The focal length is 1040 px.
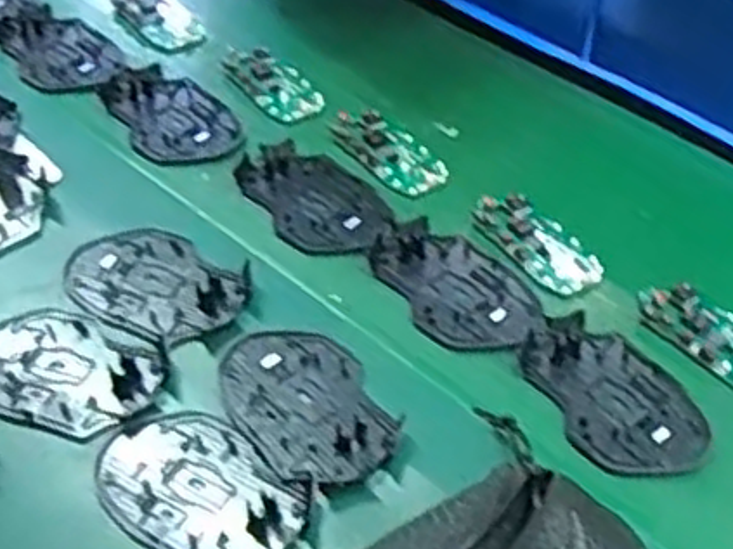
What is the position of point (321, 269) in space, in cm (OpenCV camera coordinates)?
(-2.7, -0.3, 63.6)

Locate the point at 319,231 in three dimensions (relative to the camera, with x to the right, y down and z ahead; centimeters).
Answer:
(-3.0, -2.8, 67.1)

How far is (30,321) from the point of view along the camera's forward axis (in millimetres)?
602

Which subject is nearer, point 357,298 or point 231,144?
point 357,298

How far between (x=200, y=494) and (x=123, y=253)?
184 millimetres

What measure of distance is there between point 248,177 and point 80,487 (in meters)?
0.256

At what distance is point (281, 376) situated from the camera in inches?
22.50

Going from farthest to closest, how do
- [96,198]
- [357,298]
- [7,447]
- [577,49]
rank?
[577,49], [96,198], [357,298], [7,447]

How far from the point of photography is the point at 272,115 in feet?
2.479

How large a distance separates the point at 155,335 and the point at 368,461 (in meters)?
0.149

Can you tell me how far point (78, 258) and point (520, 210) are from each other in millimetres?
278

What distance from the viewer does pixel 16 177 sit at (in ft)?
2.248

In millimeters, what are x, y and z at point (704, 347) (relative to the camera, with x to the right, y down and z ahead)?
(195, 42, 587)

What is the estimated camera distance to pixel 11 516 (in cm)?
51.7

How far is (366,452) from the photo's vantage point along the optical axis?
1.740 ft

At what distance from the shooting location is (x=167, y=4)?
87.3 centimetres

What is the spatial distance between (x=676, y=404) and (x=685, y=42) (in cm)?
28.2

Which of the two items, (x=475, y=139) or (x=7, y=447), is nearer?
(x=7, y=447)

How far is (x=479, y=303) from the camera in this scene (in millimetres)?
615

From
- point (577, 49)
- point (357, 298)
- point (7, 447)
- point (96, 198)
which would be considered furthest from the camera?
point (577, 49)

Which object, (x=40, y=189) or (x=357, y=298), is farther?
(x=40, y=189)

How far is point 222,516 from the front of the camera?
0.511m

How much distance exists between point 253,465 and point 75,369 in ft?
0.399
